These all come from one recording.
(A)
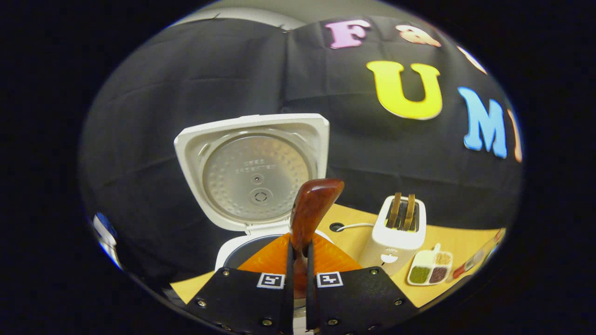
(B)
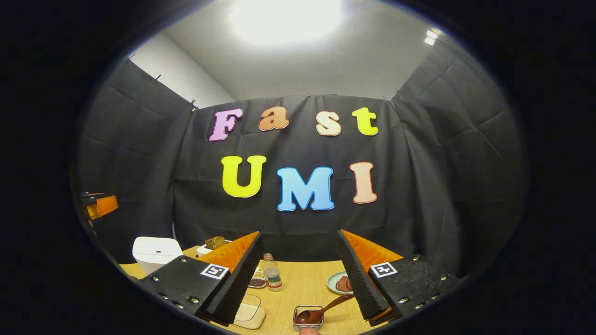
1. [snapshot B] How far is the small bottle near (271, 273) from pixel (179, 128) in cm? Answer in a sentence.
The segment joining the small bottle near (271, 273) and pixel (179, 128) has a length of 143.8 cm.
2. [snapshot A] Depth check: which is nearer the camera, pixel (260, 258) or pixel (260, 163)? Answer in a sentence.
Looking at pixel (260, 258) and pixel (260, 163), what sits nearer the lens is pixel (260, 258).
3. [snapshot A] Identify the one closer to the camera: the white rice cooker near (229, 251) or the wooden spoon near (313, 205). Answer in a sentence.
Of the white rice cooker near (229, 251) and the wooden spoon near (313, 205), the shallower in depth is the wooden spoon.
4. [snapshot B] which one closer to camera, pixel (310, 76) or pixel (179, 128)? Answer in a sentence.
Pixel (310, 76) and pixel (179, 128) differ in depth, and the closer of them is pixel (179, 128).
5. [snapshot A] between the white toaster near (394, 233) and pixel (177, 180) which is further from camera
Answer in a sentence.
Of the white toaster near (394, 233) and pixel (177, 180), the one with the larger depth is pixel (177, 180).
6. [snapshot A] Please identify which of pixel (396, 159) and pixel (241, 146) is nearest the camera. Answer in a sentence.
Measured from the camera, the closer of pixel (396, 159) and pixel (241, 146) is pixel (241, 146).
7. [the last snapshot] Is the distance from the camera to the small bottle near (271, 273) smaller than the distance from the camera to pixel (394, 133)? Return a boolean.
true
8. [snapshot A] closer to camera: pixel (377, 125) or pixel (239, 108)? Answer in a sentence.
From the camera's viewpoint, the closer of pixel (377, 125) and pixel (239, 108) is pixel (377, 125).
